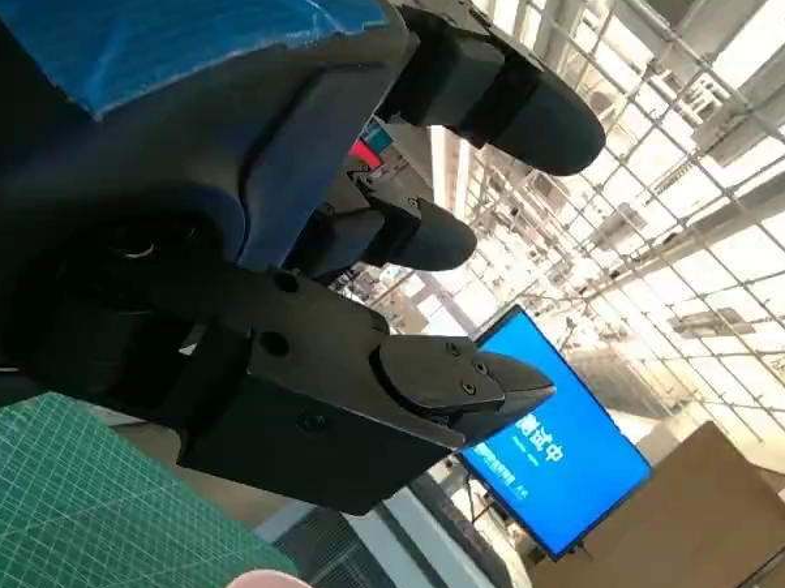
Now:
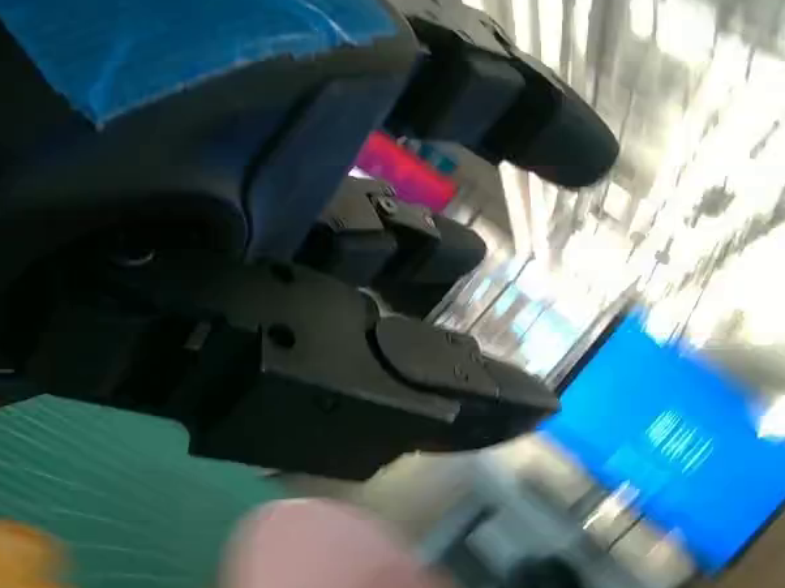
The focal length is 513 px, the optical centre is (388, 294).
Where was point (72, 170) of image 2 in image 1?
on the gripper
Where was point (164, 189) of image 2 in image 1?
on the gripper
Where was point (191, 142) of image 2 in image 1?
on the gripper
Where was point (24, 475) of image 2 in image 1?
out of view
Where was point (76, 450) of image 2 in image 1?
out of view
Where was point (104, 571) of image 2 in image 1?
out of view
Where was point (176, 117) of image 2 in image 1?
on the gripper
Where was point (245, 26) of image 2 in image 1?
on the gripper
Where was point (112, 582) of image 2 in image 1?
out of view
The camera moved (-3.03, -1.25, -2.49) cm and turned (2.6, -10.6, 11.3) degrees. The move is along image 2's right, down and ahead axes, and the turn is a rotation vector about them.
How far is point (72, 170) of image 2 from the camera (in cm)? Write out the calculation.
Same point in image 1: it moves with the camera, so can't triangulate
Estimated depth ≈ 5.0 cm
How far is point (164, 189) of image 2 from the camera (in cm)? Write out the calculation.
Same point in image 1: it moves with the camera, so can't triangulate
Estimated depth ≈ 5.7 cm
